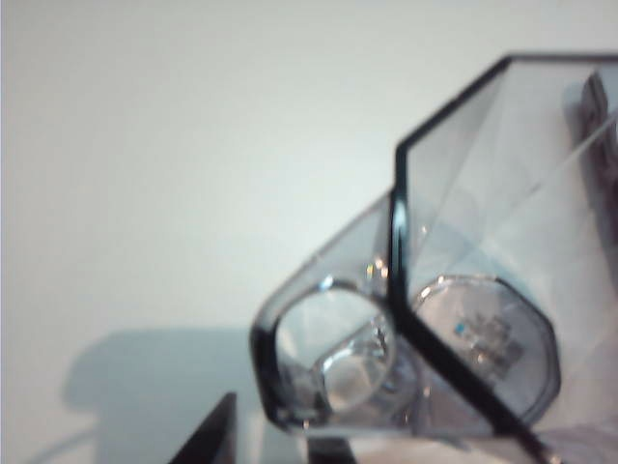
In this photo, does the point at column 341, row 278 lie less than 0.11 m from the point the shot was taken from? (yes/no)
No.

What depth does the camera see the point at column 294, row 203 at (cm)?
19.8

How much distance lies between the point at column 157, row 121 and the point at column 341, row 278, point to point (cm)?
12.6

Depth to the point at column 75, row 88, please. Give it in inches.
9.3

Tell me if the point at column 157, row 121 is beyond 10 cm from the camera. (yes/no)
Yes.

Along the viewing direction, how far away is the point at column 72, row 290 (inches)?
7.4

